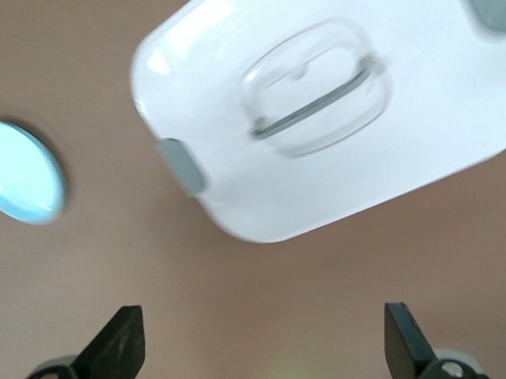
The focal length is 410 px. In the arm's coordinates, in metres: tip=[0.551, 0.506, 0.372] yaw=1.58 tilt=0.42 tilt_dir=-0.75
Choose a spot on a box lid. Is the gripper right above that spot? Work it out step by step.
Box lid: pixel (342, 67)
Spot straight below the gripper: (349, 134)
Gap right in the image ≈ -0.007 m
Gap up in the image ≈ 0.058 m
Image right, in the arm's axes = (cos(yaw), sin(yaw)) = (cos(1.58), sin(1.58)) = (-0.009, 1.000)
Image up, in the arm's axes = (-sin(yaw), cos(yaw)) = (-1.000, -0.009)
Move = gap right × image right + gap up × image up = -0.007 × (-0.009, 1.000) + 0.058 × (-1.000, -0.009) = (-0.058, -0.008) m
New position = tip + move = (0.551, 0.506) + (-0.058, -0.008) = (0.493, 0.498) m
Distance to move = √((-0.058)² + (-0.008)²) = 0.059 m
Lined up (within 0.02 m)? 0.059 ≥ 0.02, so no
